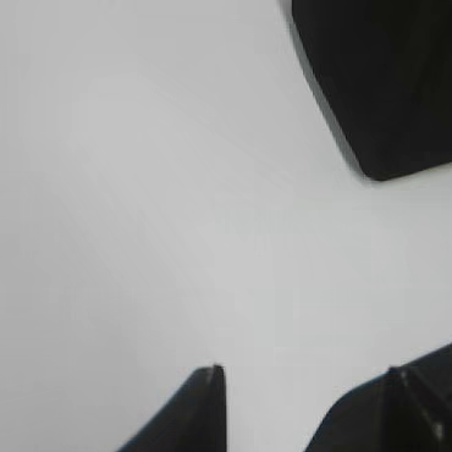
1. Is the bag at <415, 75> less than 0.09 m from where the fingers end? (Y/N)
N
